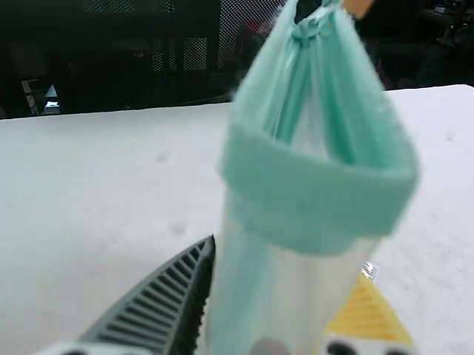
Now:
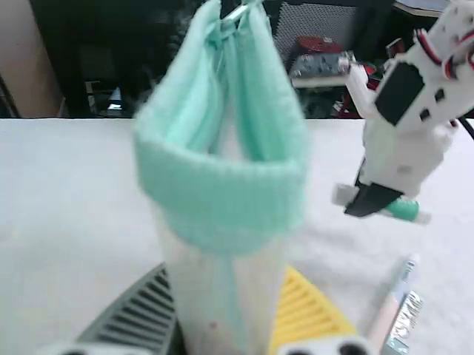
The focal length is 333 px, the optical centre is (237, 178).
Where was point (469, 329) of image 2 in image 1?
[419, 289]
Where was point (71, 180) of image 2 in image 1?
[2, 188]
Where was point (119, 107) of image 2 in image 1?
[56, 104]
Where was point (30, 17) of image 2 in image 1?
out of view
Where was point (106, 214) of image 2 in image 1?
[44, 219]
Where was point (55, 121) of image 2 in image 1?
out of view
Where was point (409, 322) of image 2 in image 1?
hidden
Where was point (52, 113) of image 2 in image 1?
out of view
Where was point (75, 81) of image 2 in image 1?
[10, 81]
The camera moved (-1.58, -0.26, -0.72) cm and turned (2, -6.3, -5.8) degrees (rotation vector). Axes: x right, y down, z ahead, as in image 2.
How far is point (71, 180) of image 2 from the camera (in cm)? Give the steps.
Match in image 1: (2, 188)
Lens distortion: small
With the camera's turn undone = (2, 188) rotated by (-2, 6.3, 5.8) degrees = (53, 178)
Disparity in x = 53 - 71 = -18 px
Pixels from centre = 53 - 237 = -184 px
Depth = (focal length · move right - pixels from centre · move ahead) / disparity = (333 · (-1.58) - (-184) · (-0.72)) / (-18) = (-526.14 - 132.48) / (-18) = -658.62 / (-18) = 36.6 cm
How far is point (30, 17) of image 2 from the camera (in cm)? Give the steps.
Match in image 1: out of view, so can't triangulate
Depth by eye ≈ 109.4 cm
